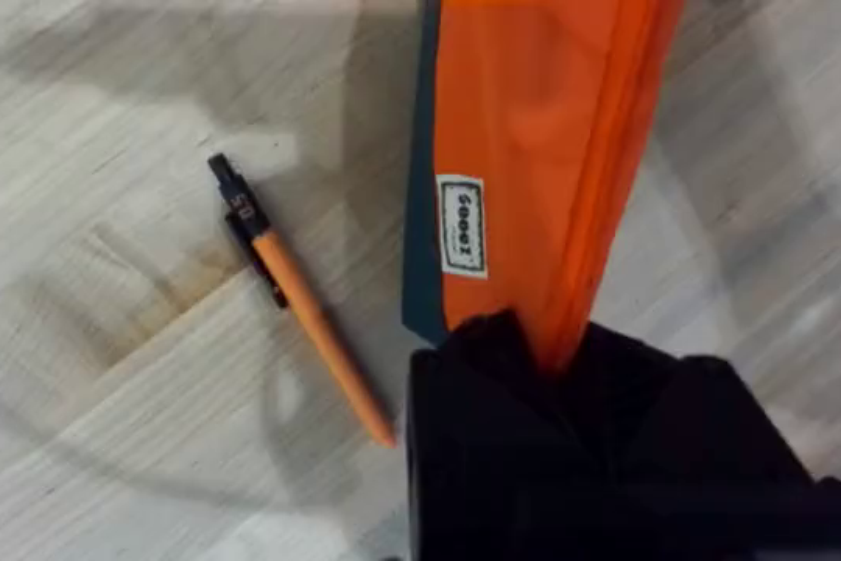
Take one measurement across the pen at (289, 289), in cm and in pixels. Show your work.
Physical span ≈ 14.2 cm
Edge pixels: (210, 159), (383, 444)
Span in the image = √((383 - 210)² + (444 - 159)²) = 333 px
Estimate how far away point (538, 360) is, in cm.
17.2
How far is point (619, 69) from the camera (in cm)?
15.8
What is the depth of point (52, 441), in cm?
22.6
